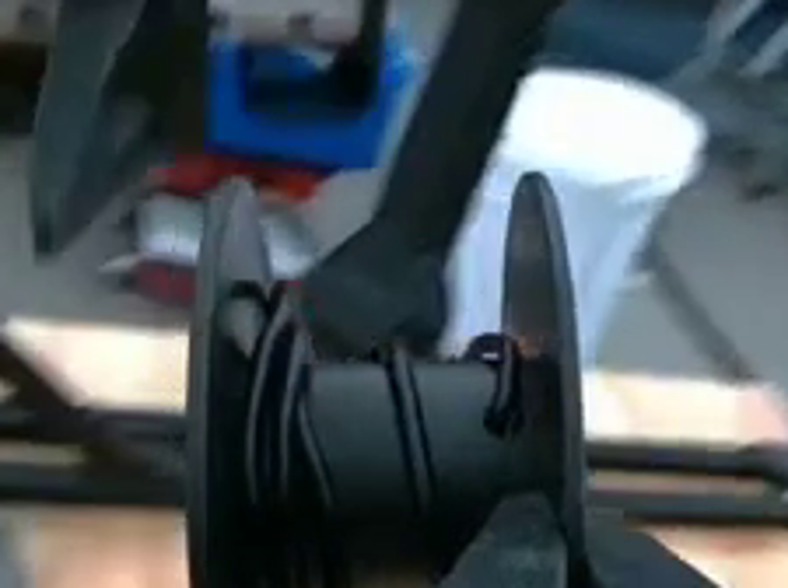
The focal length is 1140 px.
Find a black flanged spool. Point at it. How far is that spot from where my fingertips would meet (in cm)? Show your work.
Where the fingertips would meet: pixel (571, 548), depth ~ 10.9 cm
Black flanged spool: pixel (358, 453), depth ~ 12.5 cm
Ahead = object depth - fingertip depth = 12.5 - 10.9 = 1.6 cm
Right of the fingertips ~ -2.2 cm
Down from the fingertips ~ -0.8 cm
Distance = sqrt(ahead**2 + right**2 + down**2) = sqrt(1.6**2 + (-2.2)**2 + (-0.8)**2) = 2.8 cm
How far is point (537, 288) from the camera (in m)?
0.127
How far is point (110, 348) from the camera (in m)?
0.775
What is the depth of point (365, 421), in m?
0.126
